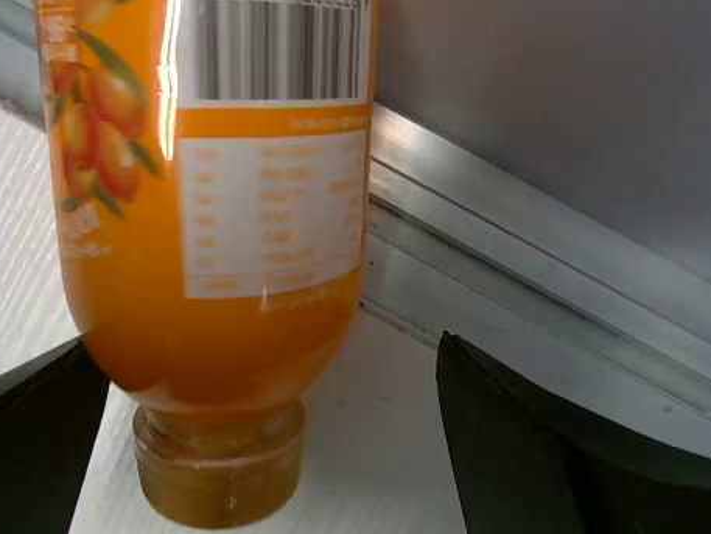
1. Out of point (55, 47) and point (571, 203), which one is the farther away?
Comparing point (571, 203) and point (55, 47), the more distant object is point (571, 203).
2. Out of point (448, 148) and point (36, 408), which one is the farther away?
Comparing point (36, 408) and point (448, 148), the more distant object is point (448, 148).
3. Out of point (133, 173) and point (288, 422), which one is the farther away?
Comparing point (288, 422) and point (133, 173), the more distant object is point (288, 422).
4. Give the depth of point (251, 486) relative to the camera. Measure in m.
The camera sees point (251, 486) at a depth of 0.127m.
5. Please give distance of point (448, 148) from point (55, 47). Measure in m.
In the real scene, point (448, 148) and point (55, 47) are separated by 0.113m, point to point.
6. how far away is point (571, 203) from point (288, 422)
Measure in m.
Measured in 3D, the distance from point (288, 422) to point (571, 203) is 0.104m.
